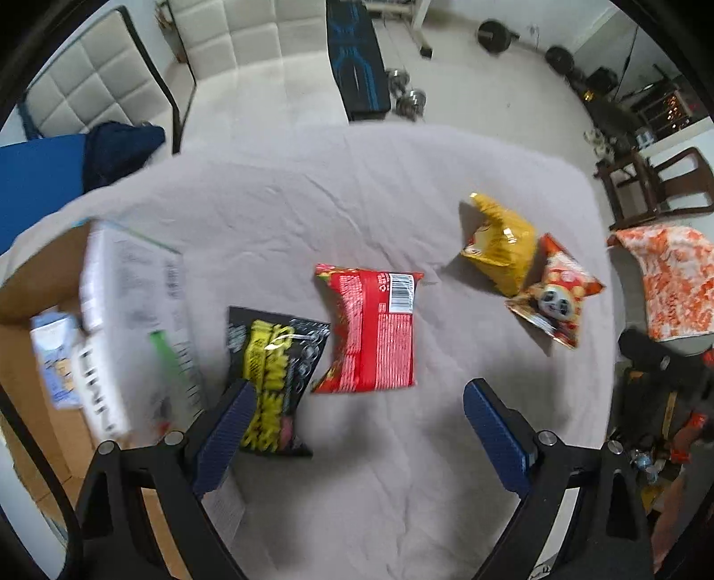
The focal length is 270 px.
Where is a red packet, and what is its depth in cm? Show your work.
Position in the image: (373, 328)
Opposite edges: (359, 392), (369, 270)
Span in pixels = sqrt((369 - 359)^2 + (392 - 270)^2) = 122 px
Actual span ≈ 8.8 cm
Depth = focal length * actual span / span in pixels = 270 * 8.8 / 122 = 19.5 cm
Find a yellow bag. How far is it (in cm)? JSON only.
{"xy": [502, 243], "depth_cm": 18.5}
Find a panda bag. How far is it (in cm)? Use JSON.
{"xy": [556, 290], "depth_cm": 19.4}
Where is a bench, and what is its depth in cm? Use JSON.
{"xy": [402, 491], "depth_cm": 20.9}
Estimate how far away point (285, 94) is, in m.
0.51
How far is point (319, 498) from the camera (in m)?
0.20
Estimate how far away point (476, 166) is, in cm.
21.9
